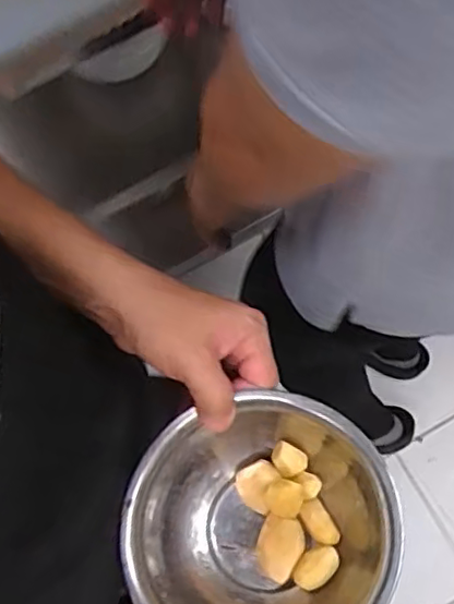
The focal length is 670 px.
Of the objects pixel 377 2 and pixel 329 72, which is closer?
pixel 377 2

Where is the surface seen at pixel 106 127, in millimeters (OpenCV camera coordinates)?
(-188, -275, 1105)

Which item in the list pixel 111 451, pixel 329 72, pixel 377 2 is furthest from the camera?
pixel 111 451

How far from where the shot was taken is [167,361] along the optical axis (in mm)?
411

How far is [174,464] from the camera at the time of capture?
451 mm

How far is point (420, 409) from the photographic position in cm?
129.3

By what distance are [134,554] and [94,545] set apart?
0.140 feet

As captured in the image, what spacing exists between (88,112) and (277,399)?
802 mm

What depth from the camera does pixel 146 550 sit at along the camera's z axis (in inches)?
17.02

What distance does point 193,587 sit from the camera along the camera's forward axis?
43.2 cm

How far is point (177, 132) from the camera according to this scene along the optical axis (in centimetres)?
106.8

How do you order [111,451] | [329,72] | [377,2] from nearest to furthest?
[377,2] < [329,72] < [111,451]

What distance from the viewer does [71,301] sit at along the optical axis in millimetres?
440

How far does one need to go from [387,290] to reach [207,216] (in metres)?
0.195

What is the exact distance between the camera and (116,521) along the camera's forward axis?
0.413m

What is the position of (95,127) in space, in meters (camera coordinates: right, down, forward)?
(-0.206, -0.276, 1.109)

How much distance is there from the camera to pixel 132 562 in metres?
0.412

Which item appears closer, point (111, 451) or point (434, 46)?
point (434, 46)

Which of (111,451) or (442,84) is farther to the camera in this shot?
(111,451)

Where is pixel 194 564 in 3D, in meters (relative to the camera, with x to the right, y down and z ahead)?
(-0.021, 0.177, 0.445)

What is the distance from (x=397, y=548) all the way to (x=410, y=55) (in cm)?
31.0

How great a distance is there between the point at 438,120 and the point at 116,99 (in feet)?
3.101
